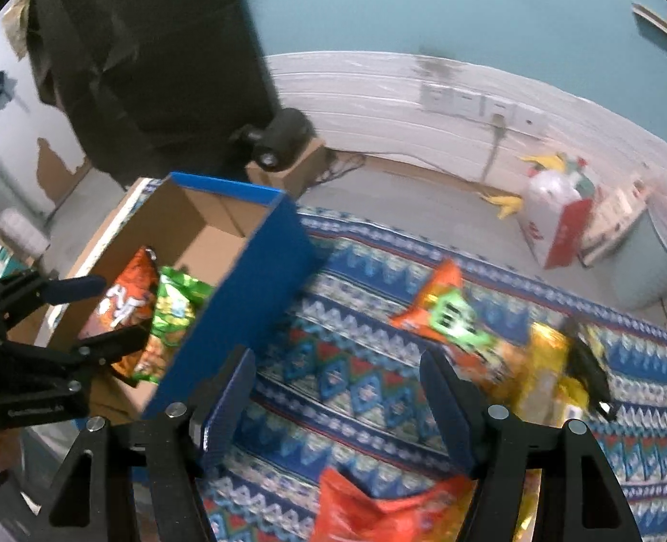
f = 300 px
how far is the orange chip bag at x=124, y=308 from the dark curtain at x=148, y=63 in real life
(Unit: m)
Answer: 0.599 metres
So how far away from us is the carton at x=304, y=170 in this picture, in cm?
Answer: 93.2 centimetres
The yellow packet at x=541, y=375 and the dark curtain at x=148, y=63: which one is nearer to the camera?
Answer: The yellow packet
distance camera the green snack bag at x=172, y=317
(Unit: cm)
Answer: 29.1 centimetres
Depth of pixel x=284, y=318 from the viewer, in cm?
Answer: 31.4 centimetres
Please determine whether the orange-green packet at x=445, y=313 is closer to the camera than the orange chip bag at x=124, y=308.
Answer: Yep
